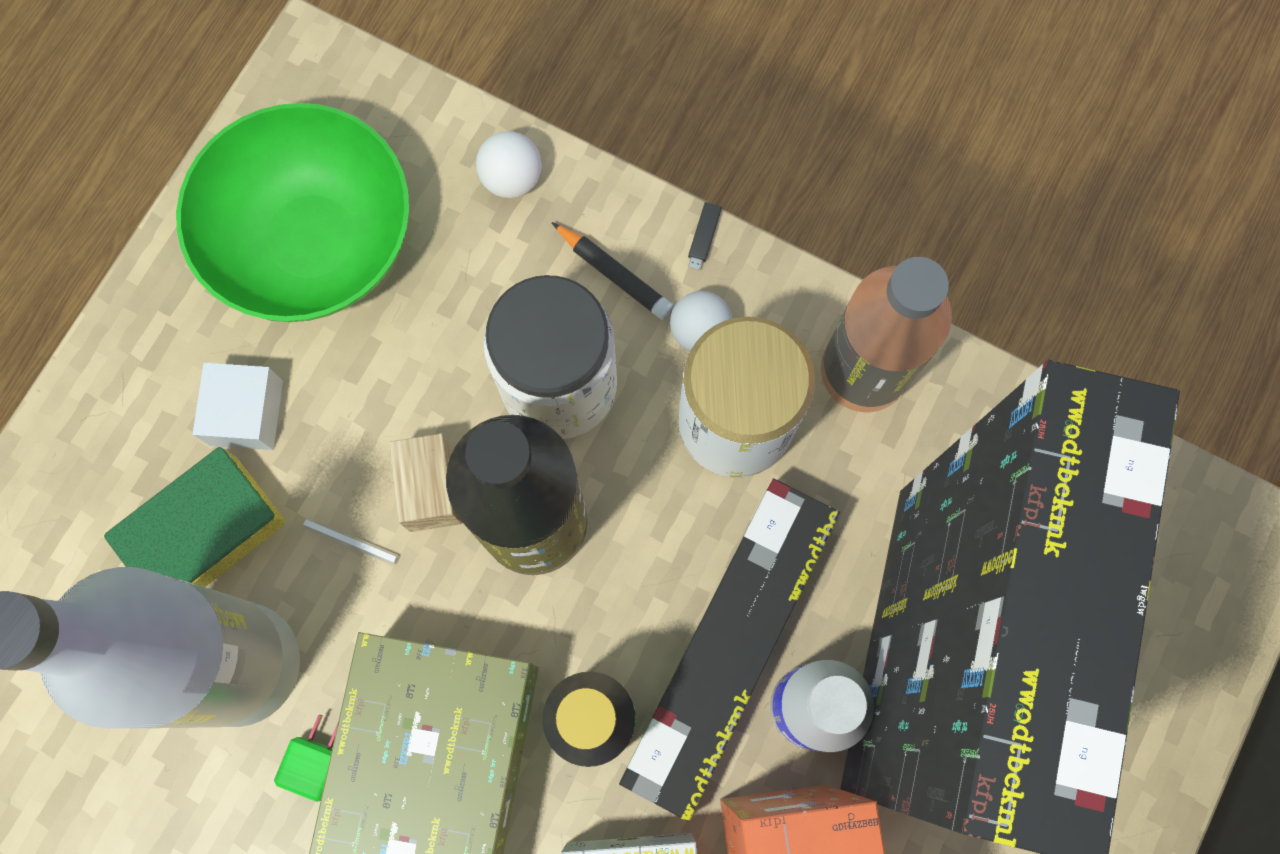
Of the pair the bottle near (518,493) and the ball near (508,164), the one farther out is the ball.
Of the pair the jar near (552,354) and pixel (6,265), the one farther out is pixel (6,265).
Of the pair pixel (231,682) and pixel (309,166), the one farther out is pixel (309,166).
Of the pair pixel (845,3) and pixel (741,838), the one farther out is pixel (845,3).
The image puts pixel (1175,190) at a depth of 179.8 cm.
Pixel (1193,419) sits 172.4 cm from the camera.
